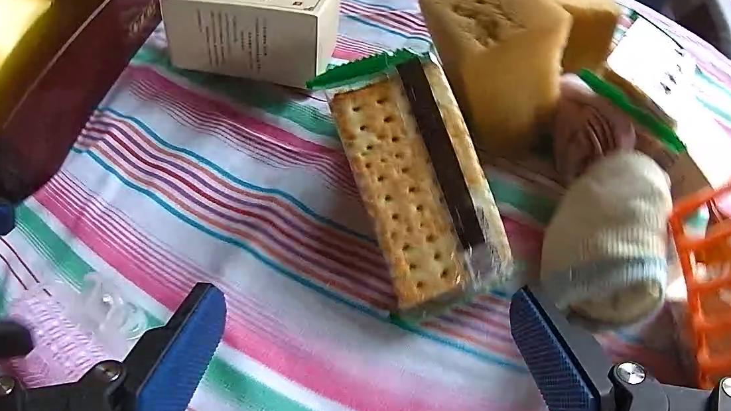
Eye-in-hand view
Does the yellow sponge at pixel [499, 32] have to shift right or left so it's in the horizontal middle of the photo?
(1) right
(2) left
(2) left

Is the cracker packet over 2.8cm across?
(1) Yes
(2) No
(1) Yes

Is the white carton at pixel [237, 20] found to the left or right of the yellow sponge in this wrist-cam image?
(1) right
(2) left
(2) left

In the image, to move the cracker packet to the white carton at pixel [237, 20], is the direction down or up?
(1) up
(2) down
(1) up

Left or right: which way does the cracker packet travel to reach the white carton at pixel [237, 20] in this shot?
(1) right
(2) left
(2) left

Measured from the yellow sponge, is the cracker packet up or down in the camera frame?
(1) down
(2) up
(1) down

